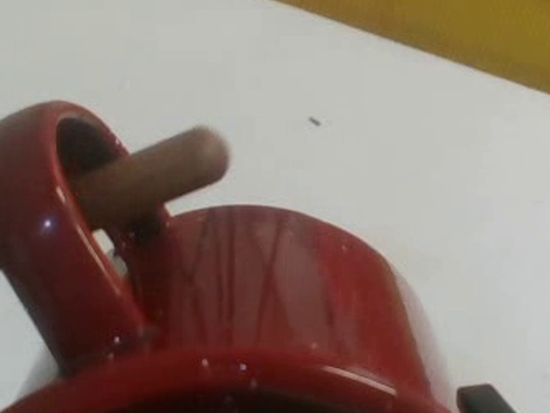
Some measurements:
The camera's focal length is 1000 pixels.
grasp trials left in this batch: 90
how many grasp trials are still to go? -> 90 trials
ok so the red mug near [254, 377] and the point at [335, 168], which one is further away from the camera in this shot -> point at [335, 168]
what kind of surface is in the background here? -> It's a plain white surface with a yellow area past its edge at the top right.
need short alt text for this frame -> Close-up of a glossy red mug with a brown stick through its handle
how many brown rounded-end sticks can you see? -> just one
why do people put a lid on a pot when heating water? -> It traps heat and steam, so the water boils faster and uses less energy.
